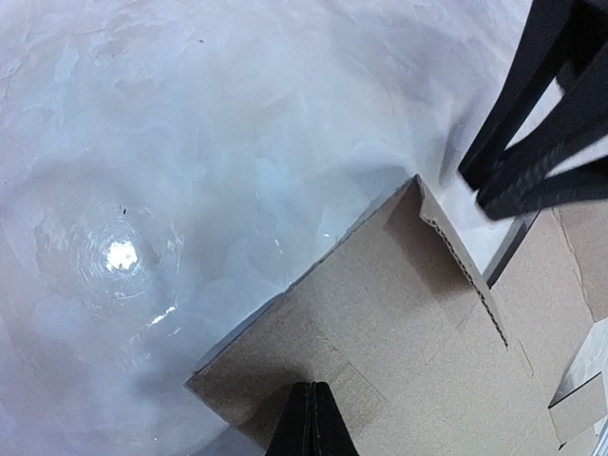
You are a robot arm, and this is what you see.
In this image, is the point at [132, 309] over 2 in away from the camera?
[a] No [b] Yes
b

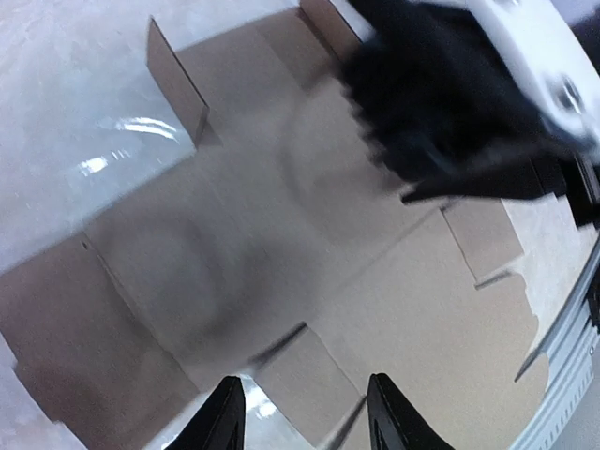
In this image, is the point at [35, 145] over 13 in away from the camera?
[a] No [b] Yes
a

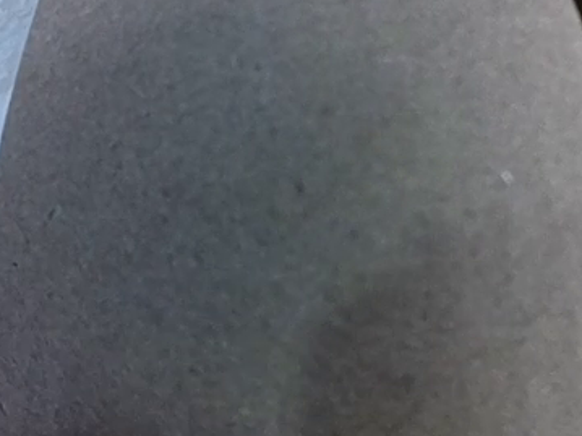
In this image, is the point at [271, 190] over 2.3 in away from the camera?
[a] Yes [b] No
b

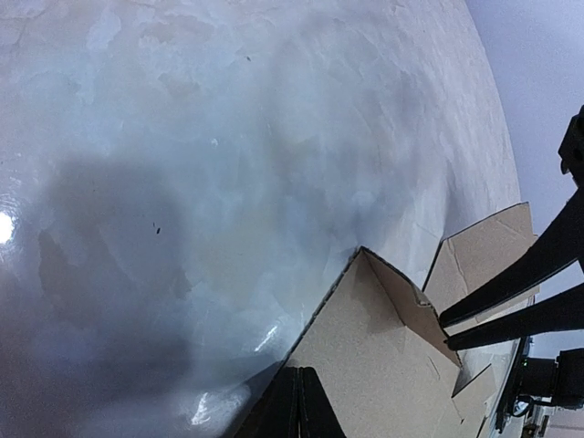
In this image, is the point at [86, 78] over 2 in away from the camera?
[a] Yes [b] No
a

